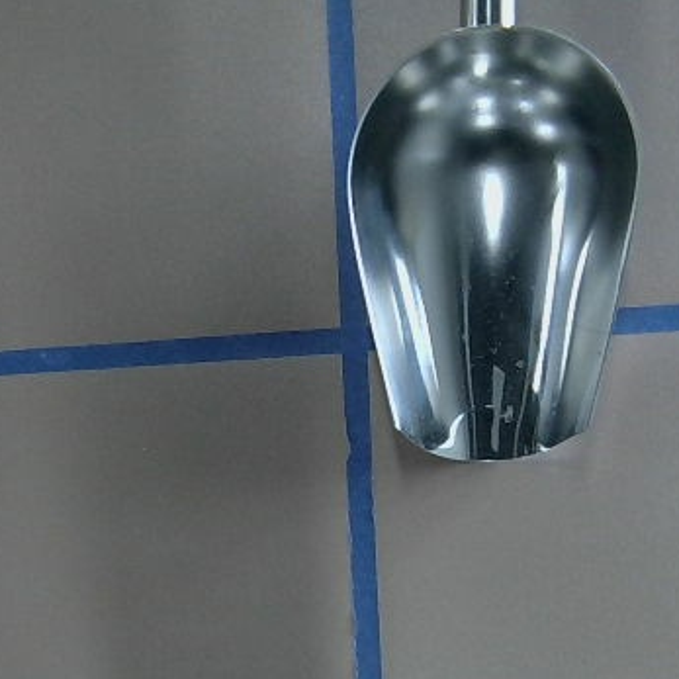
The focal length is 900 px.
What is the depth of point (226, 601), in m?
0.358
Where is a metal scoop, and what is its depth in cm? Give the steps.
Location: (496, 251)
Edge pixels: (351, 220), (631, 220)
Size in pixels = 631 - 351 = 280 px
True size: about 9.5 cm
Depth = focal length * true size / size in pixels = 900 * 9.5 / 280 = 30.5 cm
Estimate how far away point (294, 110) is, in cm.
35.7
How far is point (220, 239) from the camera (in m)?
0.360
